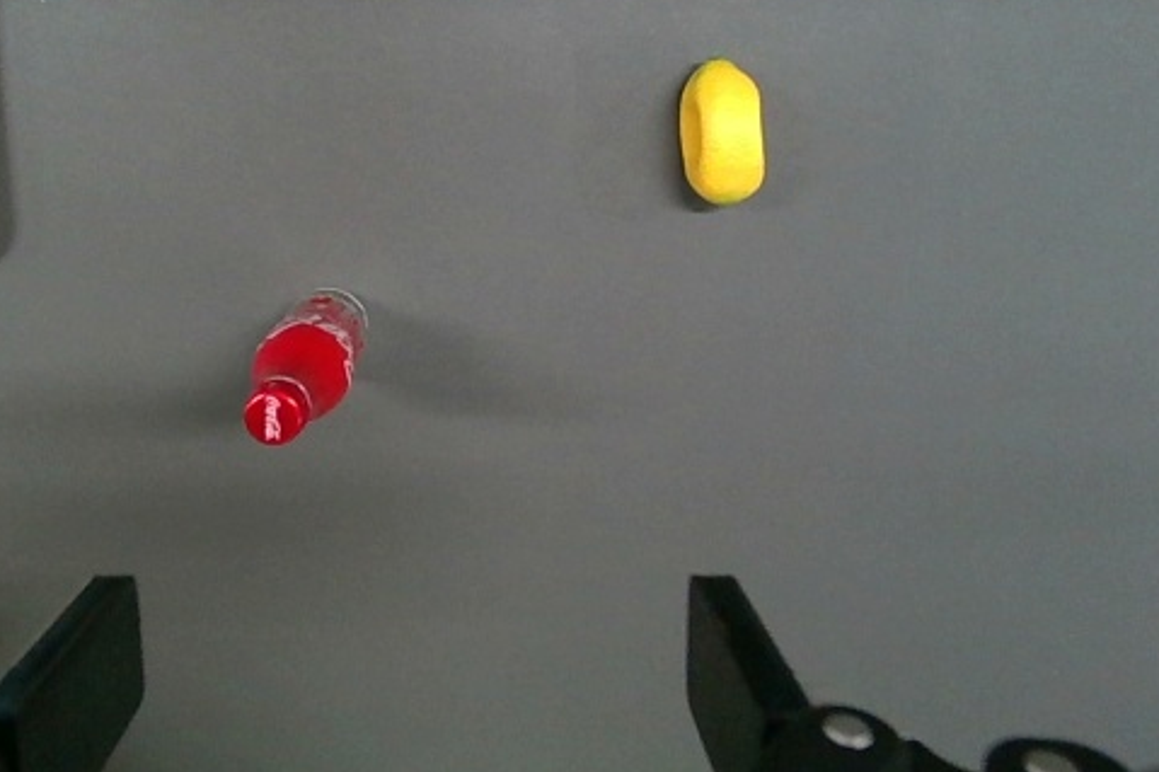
Sweeping across the picture rightward, which of the red bottle at (301, 373) or the yellow lemon at (722, 134) gets touched last?
=> the yellow lemon
If you covered the half of the photo that doesn't show the red bottle at (301, 373), which half would stay visible, right or left?
=> left
